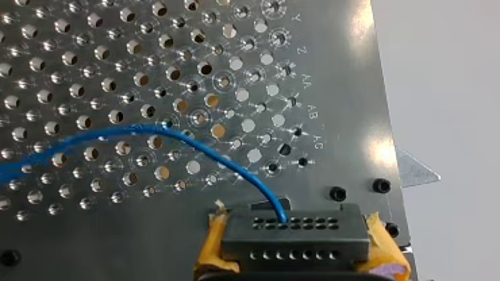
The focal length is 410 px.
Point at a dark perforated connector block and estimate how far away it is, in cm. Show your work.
Pixel: (320, 242)
Opposite edges: (223, 239), (368, 236)
Size in the image = √((368 - 223)² + (239 - 236)²) = 145 px
True size ≈ 3.9 cm
Distance = focal length · true size / size in the image = 410 · 3.9 / 145 = 11.0 cm
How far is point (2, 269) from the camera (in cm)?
25.8
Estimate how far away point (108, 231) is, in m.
0.261
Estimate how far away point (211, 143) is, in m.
0.261
